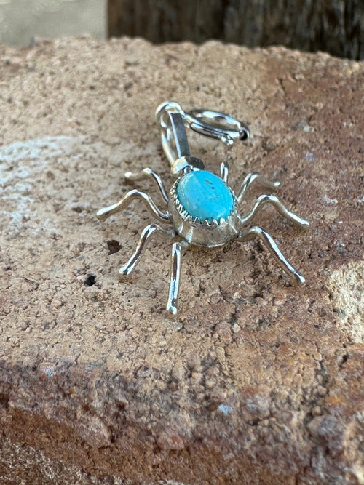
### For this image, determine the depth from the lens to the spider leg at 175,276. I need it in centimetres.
approximately 9 cm

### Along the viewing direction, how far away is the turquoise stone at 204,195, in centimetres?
approximately 9 cm

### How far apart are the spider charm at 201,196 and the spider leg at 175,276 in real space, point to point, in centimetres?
approximately 1 cm

